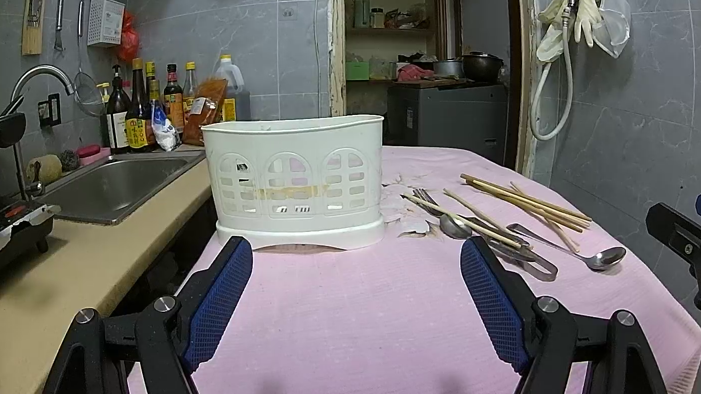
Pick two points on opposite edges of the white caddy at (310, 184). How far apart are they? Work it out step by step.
Physical span ≈ 17.5 cm
Edges: (212, 190), (381, 180)
Span in the image = √((381 − 212)² + (190 − 180)²) = 169 px
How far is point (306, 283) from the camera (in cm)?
24.8
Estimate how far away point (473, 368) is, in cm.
14.8
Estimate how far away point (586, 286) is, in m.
0.203
